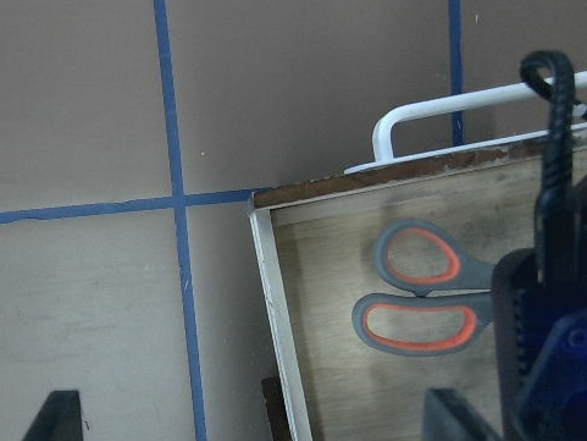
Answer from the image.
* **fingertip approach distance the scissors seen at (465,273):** 22 centimetres
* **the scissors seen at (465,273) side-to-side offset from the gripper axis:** 15 centimetres right
